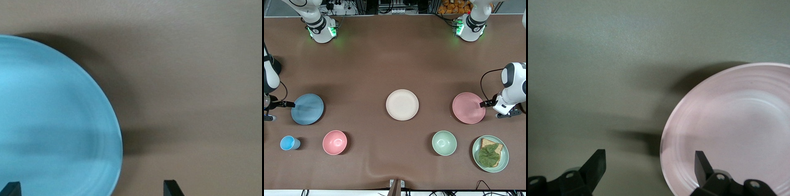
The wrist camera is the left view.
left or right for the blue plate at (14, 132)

Left.

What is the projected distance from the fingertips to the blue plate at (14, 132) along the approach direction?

73 mm.

